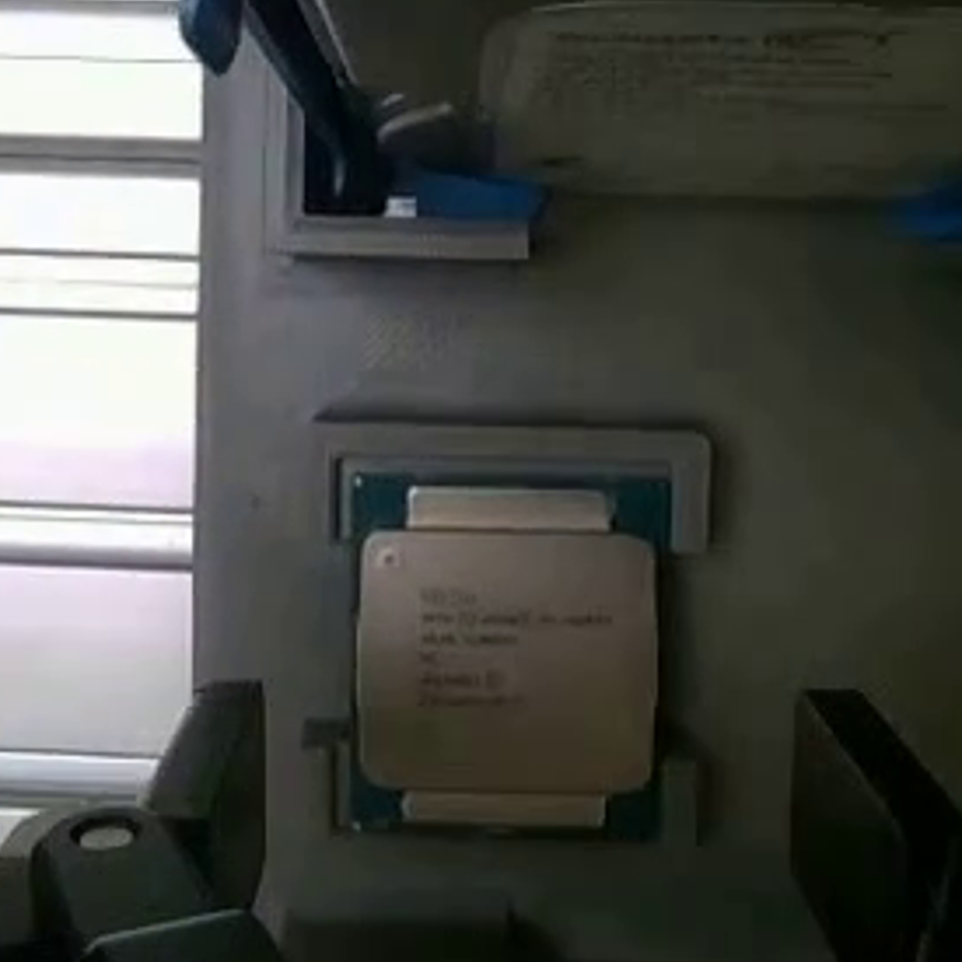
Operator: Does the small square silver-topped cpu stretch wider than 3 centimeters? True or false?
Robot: true
